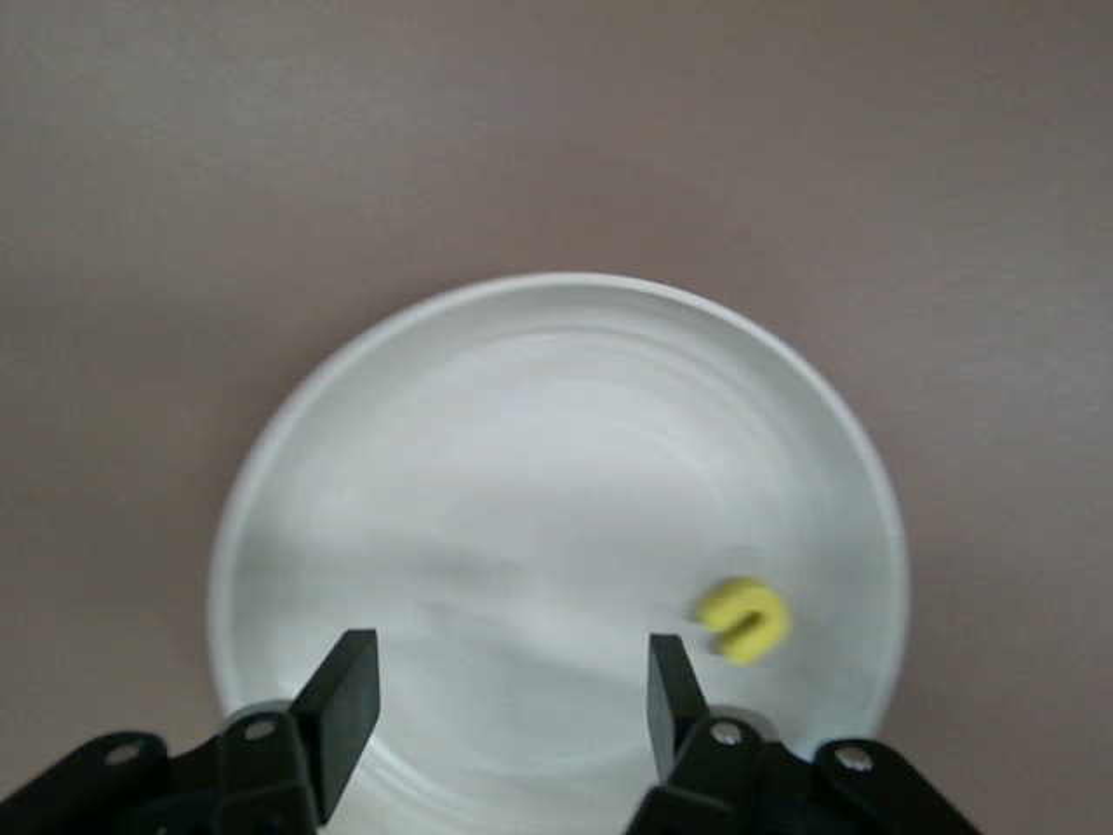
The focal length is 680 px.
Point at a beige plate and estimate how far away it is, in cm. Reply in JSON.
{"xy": [346, 453], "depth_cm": 19.6}
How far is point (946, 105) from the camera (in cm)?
20.6
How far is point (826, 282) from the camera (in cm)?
21.0
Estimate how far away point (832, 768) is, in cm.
10.2
